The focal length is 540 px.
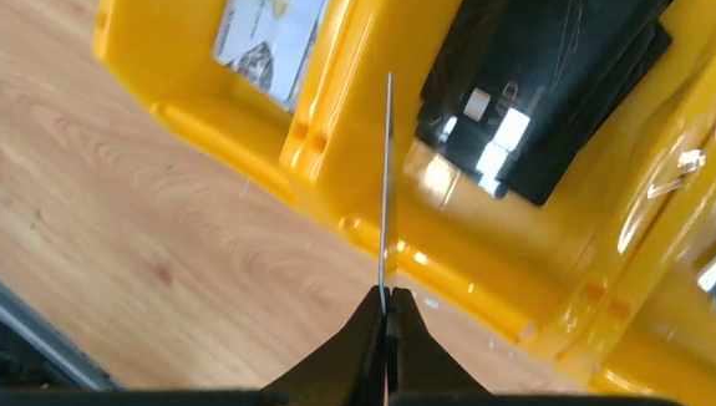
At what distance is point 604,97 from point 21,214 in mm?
437

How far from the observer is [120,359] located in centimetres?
42.3

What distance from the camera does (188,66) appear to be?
29.4 centimetres

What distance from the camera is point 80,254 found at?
1.383 feet

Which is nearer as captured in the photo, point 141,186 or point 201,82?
point 201,82

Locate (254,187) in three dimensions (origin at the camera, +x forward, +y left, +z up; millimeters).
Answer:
(327, 60, 9)

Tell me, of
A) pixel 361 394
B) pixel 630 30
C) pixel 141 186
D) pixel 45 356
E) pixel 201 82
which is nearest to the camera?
pixel 361 394

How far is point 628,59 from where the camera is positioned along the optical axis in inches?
8.04

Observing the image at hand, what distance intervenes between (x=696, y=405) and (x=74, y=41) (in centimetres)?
41.3

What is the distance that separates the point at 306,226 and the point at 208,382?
0.15 metres

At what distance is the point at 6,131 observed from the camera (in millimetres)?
436

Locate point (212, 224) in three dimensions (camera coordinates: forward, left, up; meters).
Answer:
(0.350, 0.091, -0.014)

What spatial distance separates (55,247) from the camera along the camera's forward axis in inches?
17.14

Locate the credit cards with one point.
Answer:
(387, 171)

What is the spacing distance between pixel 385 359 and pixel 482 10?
7.03 inches

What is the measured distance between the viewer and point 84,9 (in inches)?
14.55

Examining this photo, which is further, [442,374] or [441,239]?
[441,239]

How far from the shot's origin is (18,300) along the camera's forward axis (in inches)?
18.89
